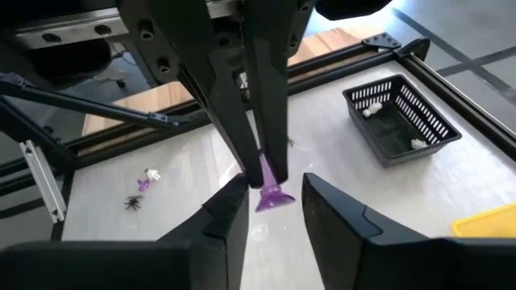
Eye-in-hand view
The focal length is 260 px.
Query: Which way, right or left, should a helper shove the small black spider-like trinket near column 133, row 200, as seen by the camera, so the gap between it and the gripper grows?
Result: left
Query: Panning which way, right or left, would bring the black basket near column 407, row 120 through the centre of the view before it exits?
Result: right
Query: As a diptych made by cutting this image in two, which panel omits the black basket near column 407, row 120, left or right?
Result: left
